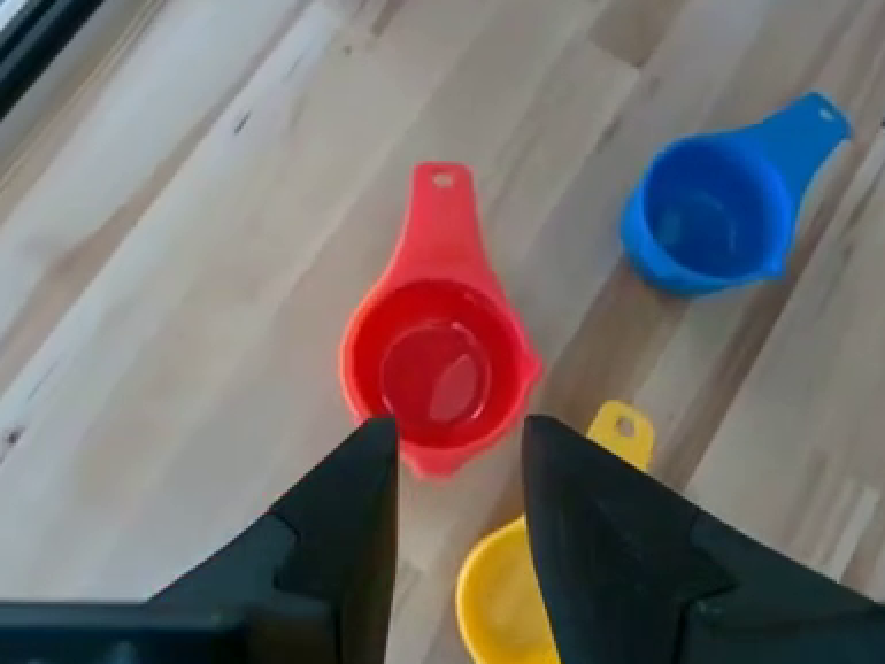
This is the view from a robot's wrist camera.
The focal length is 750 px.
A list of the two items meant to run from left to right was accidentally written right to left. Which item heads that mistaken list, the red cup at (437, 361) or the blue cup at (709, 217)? The blue cup
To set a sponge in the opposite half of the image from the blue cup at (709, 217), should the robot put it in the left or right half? Left
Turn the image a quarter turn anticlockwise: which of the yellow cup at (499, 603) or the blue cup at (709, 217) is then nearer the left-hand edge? The blue cup
